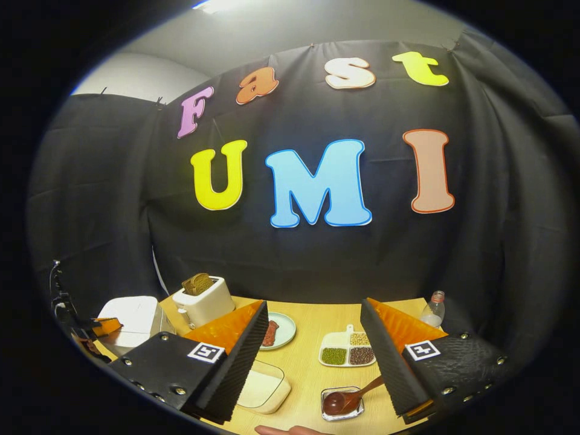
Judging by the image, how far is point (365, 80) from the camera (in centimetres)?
49.0

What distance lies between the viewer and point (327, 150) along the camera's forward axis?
0.577 m

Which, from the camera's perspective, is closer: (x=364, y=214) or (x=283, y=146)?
(x=364, y=214)

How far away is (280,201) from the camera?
67.1 centimetres

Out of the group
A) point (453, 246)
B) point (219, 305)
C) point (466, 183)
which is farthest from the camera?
point (219, 305)

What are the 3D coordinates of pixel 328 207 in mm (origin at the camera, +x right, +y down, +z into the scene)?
(121, -36, 604)

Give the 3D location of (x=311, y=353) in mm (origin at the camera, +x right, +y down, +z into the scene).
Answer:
(46, 436, 420)

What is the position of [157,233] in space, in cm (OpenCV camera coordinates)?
(-82.3, 10.4, 99.0)

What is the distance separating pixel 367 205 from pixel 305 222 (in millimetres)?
213

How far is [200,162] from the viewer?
79.4 cm

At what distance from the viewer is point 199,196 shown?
0.814 metres

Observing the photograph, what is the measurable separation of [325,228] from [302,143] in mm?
334

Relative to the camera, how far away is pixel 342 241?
60.6cm

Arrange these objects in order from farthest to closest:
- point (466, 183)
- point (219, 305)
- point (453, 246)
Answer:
1. point (219, 305)
2. point (453, 246)
3. point (466, 183)

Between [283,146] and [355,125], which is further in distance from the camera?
[283,146]

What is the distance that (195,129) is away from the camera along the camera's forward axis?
0.800 m

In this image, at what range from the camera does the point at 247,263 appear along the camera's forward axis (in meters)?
0.768

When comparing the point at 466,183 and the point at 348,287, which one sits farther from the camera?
the point at 348,287

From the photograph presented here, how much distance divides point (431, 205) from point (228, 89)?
1.027 metres

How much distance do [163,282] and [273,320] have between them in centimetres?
92.2

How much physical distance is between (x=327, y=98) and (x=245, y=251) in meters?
0.731

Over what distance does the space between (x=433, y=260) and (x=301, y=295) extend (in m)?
0.515

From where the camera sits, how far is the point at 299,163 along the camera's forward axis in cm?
62.3
